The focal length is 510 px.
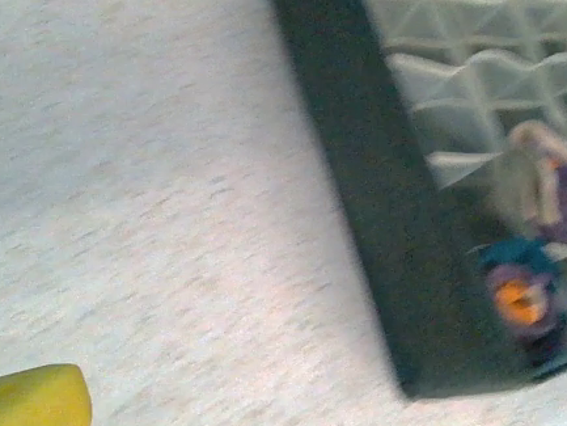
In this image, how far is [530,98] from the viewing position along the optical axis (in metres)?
0.347

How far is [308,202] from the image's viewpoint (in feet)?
1.127

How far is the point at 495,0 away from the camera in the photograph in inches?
14.29

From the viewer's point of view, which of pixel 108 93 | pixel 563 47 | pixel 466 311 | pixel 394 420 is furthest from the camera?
pixel 563 47

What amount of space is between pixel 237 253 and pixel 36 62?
0.168 m

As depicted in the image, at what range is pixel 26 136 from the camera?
30.2 centimetres

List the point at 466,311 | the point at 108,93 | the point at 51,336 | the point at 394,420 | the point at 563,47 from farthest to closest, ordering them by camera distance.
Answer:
the point at 563,47, the point at 108,93, the point at 394,420, the point at 51,336, the point at 466,311

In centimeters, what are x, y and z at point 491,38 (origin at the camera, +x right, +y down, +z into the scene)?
(16.0, -13.4, 37.6)

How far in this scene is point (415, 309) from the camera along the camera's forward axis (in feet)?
0.925

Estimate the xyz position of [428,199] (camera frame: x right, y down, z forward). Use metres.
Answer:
(0.076, -0.007, 0.260)

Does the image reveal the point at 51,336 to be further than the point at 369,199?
No

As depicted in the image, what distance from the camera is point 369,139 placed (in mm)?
296

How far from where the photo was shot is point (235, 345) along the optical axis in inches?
11.58

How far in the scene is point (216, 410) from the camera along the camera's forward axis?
0.279m

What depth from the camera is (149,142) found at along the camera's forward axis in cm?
32.5

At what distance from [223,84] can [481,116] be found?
174 millimetres

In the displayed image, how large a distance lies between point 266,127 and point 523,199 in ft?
0.571

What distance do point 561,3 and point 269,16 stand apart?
0.791 ft

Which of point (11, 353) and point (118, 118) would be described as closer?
point (11, 353)

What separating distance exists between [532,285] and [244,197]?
179mm

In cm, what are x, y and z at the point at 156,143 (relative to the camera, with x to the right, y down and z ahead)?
(-7.8, -4.3, 32.5)

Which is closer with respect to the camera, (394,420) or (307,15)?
(394,420)

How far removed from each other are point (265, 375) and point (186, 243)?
8.9 centimetres
